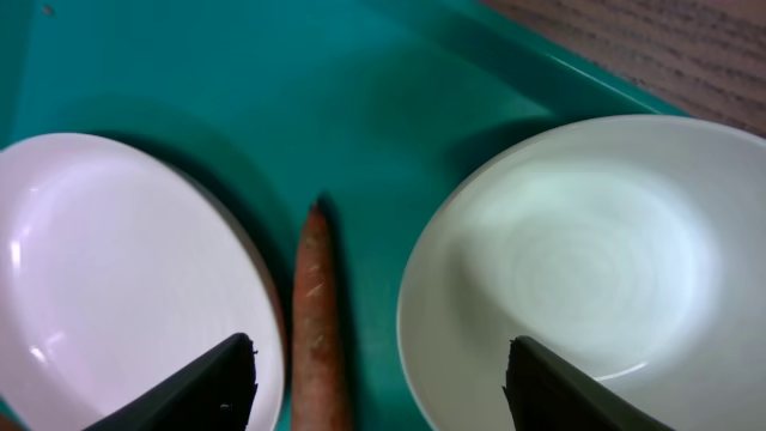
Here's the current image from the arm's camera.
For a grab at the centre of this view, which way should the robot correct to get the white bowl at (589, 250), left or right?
right

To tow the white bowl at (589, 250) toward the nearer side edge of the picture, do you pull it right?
yes

